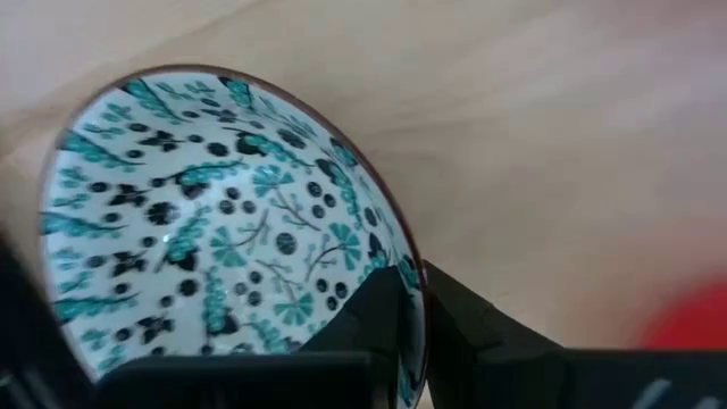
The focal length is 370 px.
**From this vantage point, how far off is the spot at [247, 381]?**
3.6 cm.

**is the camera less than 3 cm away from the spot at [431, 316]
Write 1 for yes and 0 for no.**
0

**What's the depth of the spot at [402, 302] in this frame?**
9.1 cm.

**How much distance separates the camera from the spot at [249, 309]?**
14.2 cm.

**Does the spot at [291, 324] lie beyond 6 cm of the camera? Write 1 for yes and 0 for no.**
1

